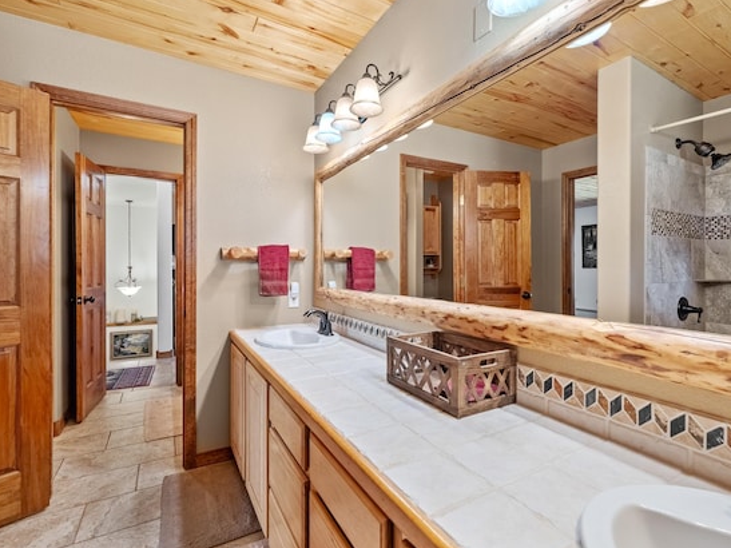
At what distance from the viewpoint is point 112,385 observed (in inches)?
152

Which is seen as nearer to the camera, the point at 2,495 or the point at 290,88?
the point at 2,495

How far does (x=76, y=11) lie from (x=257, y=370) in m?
1.97

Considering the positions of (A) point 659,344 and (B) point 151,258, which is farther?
(B) point 151,258

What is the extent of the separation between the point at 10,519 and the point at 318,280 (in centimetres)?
190

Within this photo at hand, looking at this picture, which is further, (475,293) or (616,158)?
(475,293)

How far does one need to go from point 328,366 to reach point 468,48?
129cm

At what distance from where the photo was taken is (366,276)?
2.07 metres

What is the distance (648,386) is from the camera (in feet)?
2.65

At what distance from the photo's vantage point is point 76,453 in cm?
249

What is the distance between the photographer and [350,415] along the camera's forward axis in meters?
1.01

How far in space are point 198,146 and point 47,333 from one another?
1267 mm

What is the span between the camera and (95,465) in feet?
7.69

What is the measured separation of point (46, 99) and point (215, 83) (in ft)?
2.80

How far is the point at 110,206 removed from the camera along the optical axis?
5.62 meters

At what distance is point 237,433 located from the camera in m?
2.13

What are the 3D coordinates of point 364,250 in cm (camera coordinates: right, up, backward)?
(-1, 13, -211)

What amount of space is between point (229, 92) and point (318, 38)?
2.33ft

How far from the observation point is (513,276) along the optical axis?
45.3 inches

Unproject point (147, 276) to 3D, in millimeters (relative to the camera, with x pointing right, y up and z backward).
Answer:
(-3294, -28, -5765)

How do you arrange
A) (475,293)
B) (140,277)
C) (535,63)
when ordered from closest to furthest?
(535,63) → (475,293) → (140,277)

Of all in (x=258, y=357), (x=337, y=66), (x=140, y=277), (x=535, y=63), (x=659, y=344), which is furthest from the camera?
(x=140, y=277)

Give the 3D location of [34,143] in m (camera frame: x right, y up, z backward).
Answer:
(-1.60, 0.63, -1.85)
